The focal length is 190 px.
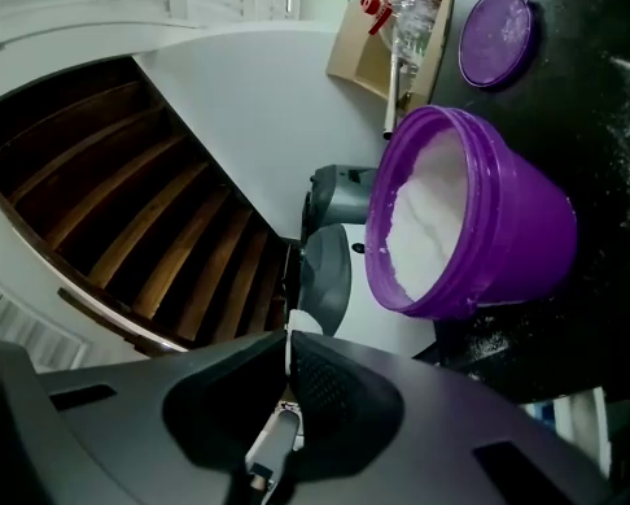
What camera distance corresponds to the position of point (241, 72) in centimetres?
89.8

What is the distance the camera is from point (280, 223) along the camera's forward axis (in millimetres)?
1836

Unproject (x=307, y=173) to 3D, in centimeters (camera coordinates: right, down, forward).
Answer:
(-4.8, -61.5, 144.4)

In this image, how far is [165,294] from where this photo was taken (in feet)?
2.741

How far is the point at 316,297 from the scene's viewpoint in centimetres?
49.1

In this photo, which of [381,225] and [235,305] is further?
[235,305]

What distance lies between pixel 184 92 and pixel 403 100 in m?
1.427

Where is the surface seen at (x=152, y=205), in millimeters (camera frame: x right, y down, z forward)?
(-944, -261, 890)

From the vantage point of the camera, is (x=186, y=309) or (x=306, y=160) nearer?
(x=186, y=309)

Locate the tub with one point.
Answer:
(490,223)

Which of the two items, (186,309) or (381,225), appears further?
(186,309)

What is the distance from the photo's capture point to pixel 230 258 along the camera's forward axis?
4.317 ft

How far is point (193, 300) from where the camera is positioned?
1054 mm

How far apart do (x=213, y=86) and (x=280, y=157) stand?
0.708 m

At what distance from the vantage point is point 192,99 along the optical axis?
3.208 feet

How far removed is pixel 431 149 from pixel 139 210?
1.336 m

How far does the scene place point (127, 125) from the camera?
0.699 metres

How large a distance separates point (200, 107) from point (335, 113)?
960mm

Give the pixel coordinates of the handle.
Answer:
[271,445]
